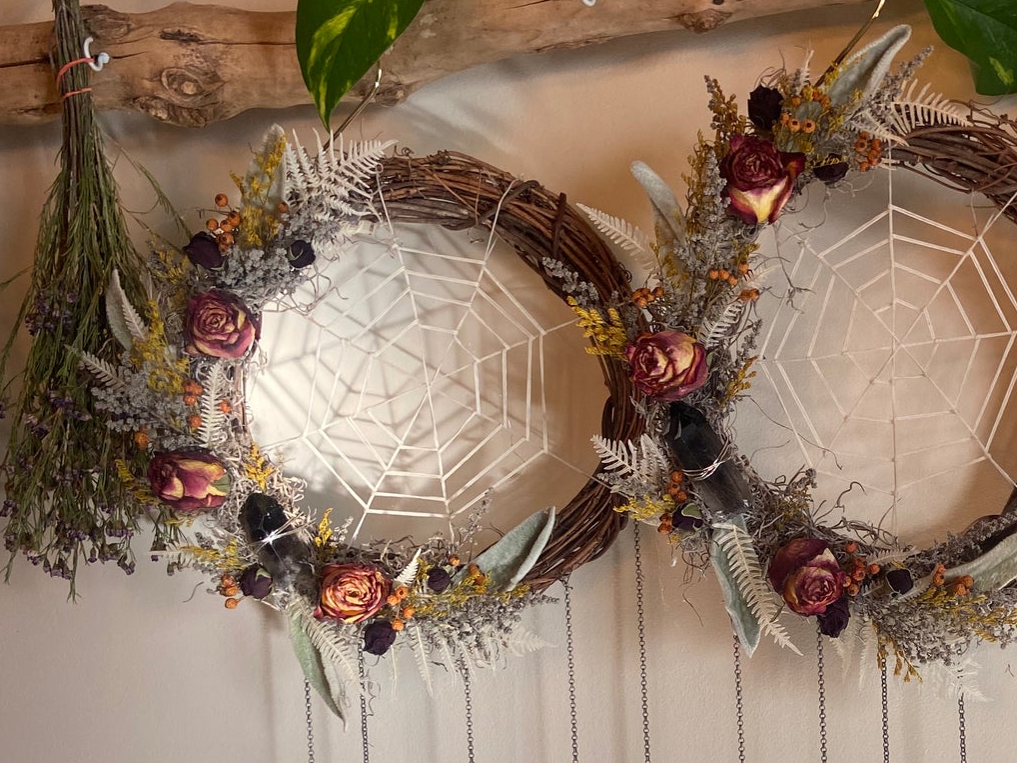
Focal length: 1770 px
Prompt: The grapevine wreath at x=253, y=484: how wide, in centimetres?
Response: 25.5

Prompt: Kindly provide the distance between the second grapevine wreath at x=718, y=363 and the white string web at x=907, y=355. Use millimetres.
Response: 99

